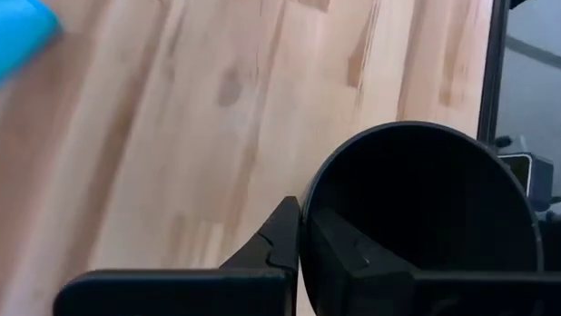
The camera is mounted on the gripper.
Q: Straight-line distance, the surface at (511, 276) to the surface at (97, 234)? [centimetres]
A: 23.5
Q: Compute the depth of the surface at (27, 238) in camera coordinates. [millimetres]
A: 195
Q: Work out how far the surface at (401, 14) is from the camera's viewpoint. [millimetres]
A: 294
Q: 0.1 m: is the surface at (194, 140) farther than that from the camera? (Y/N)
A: Y.
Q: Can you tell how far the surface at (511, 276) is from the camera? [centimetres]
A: 3.6
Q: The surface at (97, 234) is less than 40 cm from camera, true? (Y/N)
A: Y.
